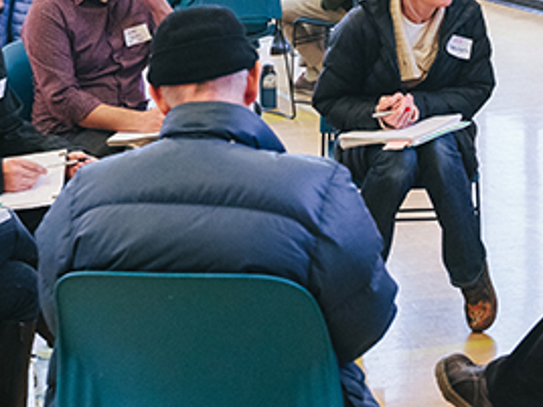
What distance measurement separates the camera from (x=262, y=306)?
222 cm

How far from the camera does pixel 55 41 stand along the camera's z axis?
4.35 meters

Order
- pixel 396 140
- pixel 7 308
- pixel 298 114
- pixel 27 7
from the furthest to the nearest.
pixel 298 114 > pixel 27 7 > pixel 396 140 > pixel 7 308

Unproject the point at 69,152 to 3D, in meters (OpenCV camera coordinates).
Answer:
(-0.54, -0.14, 3.84)

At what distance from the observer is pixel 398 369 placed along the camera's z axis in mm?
4046

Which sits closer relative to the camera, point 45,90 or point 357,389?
point 357,389

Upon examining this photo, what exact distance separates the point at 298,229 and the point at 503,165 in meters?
4.19

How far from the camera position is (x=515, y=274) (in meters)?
4.82

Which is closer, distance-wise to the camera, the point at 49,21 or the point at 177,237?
the point at 177,237

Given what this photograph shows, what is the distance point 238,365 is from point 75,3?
7.70 ft

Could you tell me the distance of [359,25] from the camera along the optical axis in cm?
433

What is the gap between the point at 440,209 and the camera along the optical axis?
14.1 ft

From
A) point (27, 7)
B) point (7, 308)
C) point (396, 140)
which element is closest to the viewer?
point (7, 308)

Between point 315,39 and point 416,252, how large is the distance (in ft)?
9.41

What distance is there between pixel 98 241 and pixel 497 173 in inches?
162

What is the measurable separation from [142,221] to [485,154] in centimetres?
445

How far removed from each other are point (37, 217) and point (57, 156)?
323mm

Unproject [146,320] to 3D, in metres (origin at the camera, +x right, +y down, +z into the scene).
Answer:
(-0.20, 0.19, 2.27)

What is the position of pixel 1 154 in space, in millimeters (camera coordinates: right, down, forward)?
(-736, -136, 3893)

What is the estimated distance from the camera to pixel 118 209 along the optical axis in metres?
2.32

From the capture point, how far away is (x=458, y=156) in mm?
4350

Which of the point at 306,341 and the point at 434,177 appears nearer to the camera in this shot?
the point at 306,341

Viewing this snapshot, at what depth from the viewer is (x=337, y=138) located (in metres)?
4.34
